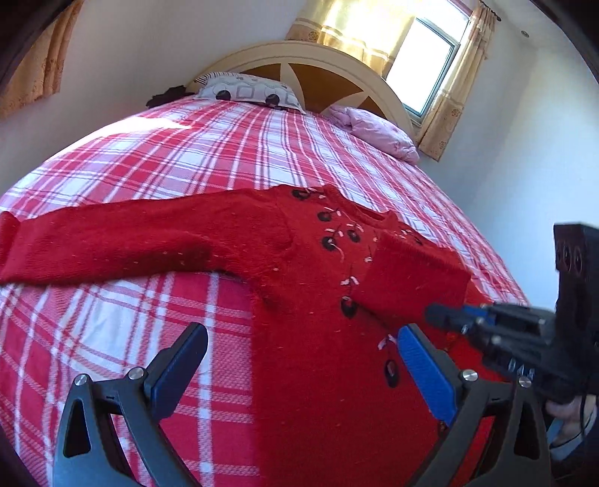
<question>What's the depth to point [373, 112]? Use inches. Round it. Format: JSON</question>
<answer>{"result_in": 57}</answer>
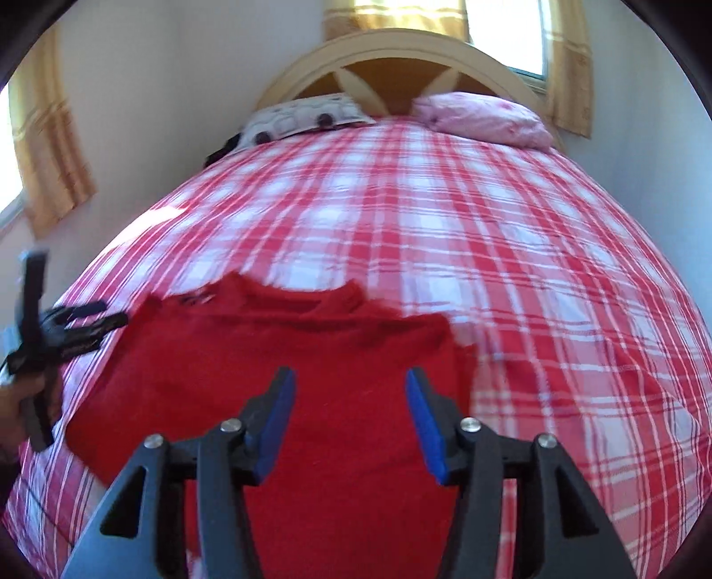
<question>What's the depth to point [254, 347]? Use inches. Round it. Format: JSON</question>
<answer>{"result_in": 10}</answer>
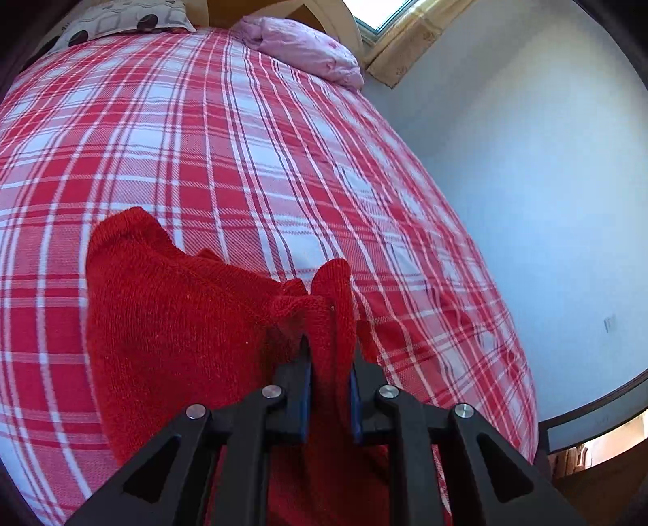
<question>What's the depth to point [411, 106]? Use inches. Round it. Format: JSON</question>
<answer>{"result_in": 61}</answer>
